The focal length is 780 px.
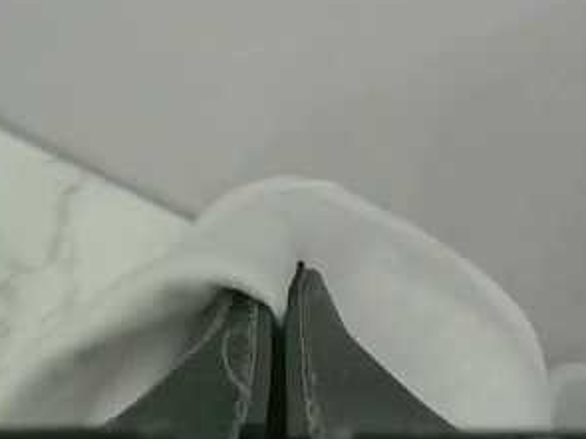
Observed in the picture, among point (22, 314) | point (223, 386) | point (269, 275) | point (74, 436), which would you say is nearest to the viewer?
point (74, 436)

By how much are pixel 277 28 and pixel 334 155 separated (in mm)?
115

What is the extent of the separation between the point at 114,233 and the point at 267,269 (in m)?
0.601

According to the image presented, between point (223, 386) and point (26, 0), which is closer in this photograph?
point (223, 386)

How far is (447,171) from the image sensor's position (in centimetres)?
55.8

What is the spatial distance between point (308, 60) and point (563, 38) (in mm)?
173

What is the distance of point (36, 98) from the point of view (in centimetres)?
70.8

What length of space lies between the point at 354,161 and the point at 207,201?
175 millimetres

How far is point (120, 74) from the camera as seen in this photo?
2.070 ft

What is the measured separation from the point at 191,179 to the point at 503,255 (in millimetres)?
278

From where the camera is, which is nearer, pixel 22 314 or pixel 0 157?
pixel 22 314

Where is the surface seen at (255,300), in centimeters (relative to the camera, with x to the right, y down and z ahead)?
(-0.6, 1.3, 12.5)

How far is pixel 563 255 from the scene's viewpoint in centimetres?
57.0

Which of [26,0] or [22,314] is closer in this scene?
[26,0]

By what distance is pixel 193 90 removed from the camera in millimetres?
608

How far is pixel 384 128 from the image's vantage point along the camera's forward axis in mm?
553

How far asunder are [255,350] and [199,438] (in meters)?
0.029

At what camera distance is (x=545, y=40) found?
44.8cm

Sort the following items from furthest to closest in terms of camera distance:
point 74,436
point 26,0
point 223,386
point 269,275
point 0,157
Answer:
point 0,157 → point 26,0 → point 269,275 → point 223,386 → point 74,436

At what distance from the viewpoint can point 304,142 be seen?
59.9cm

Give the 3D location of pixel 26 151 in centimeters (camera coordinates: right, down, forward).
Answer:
(-25.8, -6.6, 74.9)

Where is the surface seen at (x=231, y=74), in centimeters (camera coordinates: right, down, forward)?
(-4.6, -10.9, 57.9)

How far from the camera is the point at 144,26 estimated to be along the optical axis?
0.580 meters
